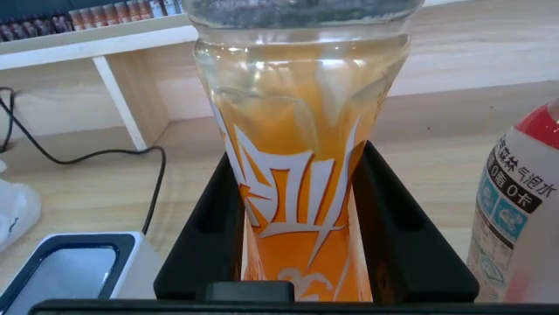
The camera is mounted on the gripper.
1. Pick the nearer of point x=267, y=78 and the orange bottle seen at x=297, y=201.
A. the orange bottle seen at x=297, y=201 B. point x=267, y=78
B
2. Pick the nearer of point x=463, y=116 and the scanner seen at x=60, y=262.
A. the scanner seen at x=60, y=262 B. point x=463, y=116
A
3. Pick the nearer of point x=136, y=285 and point x=421, y=173.
A. point x=136, y=285 B. point x=421, y=173
A
4. Pick the nearer of point x=74, y=66 and point x=236, y=206.
A. point x=74, y=66 B. point x=236, y=206
B
5. Camera-to-point x=416, y=93 range?
A. 468 millimeters B. 325 millimeters C. 226 millimeters
A
